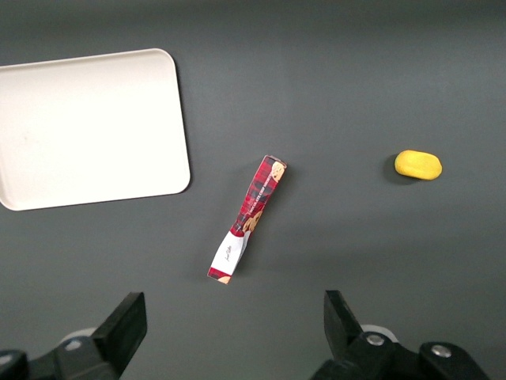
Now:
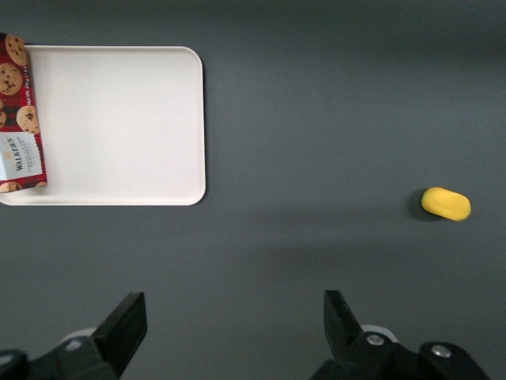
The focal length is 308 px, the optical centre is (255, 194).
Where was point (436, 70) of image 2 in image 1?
[390, 42]
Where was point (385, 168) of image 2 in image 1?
[355, 138]
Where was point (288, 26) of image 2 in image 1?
[247, 19]
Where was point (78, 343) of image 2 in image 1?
on the gripper
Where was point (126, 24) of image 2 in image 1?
[103, 36]
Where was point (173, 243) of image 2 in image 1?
[166, 231]
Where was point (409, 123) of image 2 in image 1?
[371, 93]
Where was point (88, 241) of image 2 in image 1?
[88, 237]
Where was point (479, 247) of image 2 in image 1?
[457, 204]
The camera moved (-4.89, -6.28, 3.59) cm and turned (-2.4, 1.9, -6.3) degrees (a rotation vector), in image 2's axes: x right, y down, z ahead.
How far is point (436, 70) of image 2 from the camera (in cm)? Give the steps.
Same point in image 1: (390, 42)
Lens distortion: small
Corrected for the turn = (390, 42) rotated by (2.4, -1.9, 6.3) degrees = (397, 43)
Disparity in x = 397 - 436 = -39 px
Pixels from centre = 397 - 255 = 142 px
Depth = (focal length · move right - pixels from centre · move ahead) / disparity = (308 · (-4.89) - 142 · 3.59) / (-39) = (-1506.12 - 509.78) / (-39) = -2015.9 / (-39) = 51.7 cm
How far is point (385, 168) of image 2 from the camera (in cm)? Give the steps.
Same point in image 1: (355, 138)
Lens distortion: small
Corrected for the turn = (355, 138) rotated by (2.4, -1.9, 6.3) degrees = (351, 136)
Disparity in x = 351 - 385 = -34 px
Pixels from centre = 351 - 255 = 96 px
Depth = (focal length · move right - pixels from centre · move ahead) / disparity = (308 · (-4.89) - 96 · 3.59) / (-34) = (-1506.12 - 344.64) / (-34) = -1850.76 / (-34) = 54.4 cm
